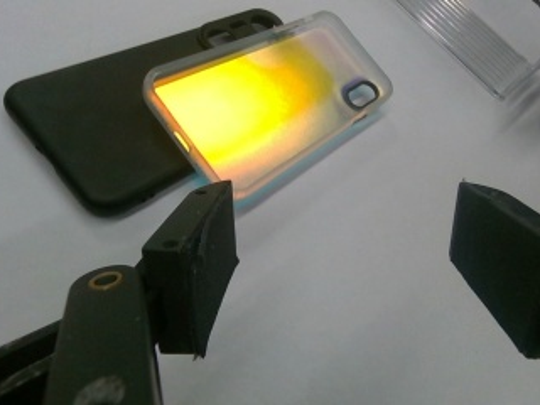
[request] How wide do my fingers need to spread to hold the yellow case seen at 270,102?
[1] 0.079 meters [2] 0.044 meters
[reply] [1]
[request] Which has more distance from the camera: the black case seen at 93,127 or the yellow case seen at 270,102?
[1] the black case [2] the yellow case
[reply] [2]
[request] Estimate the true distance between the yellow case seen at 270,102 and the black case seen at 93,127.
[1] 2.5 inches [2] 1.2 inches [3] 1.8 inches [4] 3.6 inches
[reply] [4]
